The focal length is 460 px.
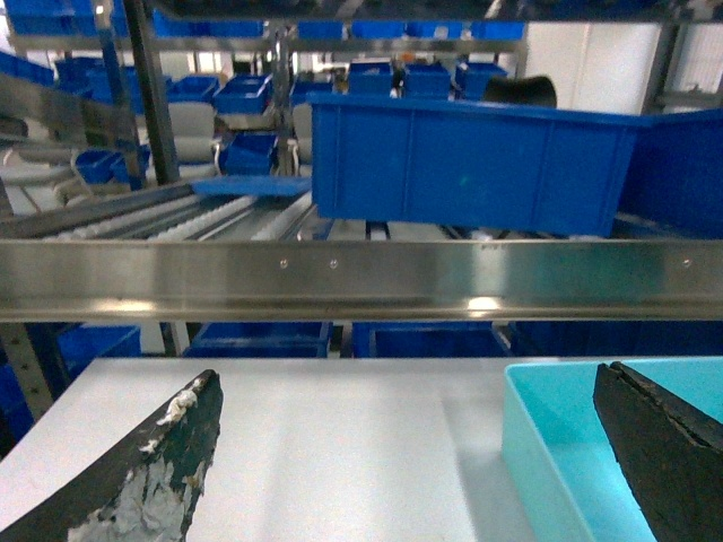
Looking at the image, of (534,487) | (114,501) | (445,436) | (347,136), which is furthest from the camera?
(347,136)

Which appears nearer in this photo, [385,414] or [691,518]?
[691,518]

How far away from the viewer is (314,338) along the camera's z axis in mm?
1202

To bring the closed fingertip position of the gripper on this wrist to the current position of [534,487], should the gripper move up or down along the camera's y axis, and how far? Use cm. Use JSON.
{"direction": "down", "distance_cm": 14.4}

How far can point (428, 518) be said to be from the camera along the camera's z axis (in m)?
0.396

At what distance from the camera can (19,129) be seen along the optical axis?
34.92 inches

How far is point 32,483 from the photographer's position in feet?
1.422

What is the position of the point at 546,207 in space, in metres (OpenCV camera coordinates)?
(0.252, -0.108, 0.661)

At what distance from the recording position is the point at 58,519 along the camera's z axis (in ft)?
0.201

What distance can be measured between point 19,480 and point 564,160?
732 mm

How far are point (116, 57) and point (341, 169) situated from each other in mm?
870

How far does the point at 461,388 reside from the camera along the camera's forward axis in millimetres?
563

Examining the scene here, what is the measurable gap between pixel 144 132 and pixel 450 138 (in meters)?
1.015

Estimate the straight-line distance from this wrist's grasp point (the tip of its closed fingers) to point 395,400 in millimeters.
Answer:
459

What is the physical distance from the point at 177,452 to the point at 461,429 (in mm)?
455

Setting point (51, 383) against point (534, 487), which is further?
point (51, 383)

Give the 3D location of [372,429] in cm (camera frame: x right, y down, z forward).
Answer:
(0.0, 16.2, 49.8)

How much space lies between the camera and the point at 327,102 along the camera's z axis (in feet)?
1.980

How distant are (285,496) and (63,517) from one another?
1.297 ft

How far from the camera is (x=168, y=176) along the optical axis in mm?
1277

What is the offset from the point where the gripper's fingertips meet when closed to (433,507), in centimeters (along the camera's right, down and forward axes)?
(4.6, 18.0, 30.6)

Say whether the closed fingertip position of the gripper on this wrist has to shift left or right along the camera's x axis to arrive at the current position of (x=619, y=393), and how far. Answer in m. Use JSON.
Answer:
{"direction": "right", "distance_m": 0.043}

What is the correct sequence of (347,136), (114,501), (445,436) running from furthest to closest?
(347,136) → (445,436) → (114,501)

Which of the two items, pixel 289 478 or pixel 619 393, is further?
pixel 289 478

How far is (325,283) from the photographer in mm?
531

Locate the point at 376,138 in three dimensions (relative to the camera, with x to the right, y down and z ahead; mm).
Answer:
(6, -198, 630)

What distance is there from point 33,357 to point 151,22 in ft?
2.770
